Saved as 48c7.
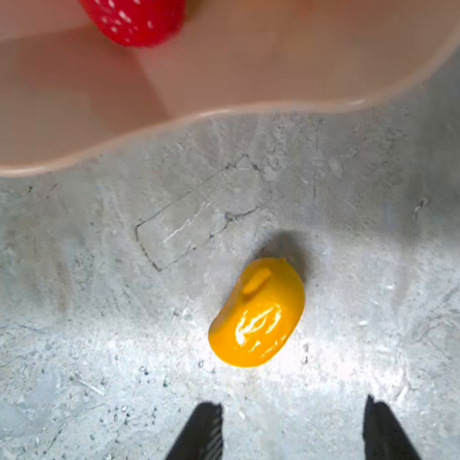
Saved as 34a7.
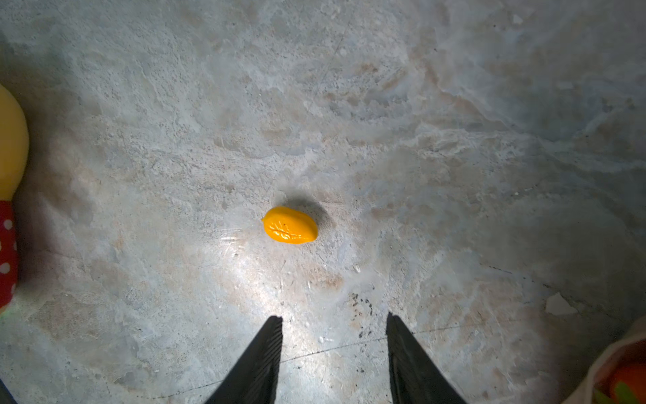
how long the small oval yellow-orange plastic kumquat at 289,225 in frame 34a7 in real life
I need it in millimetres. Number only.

39

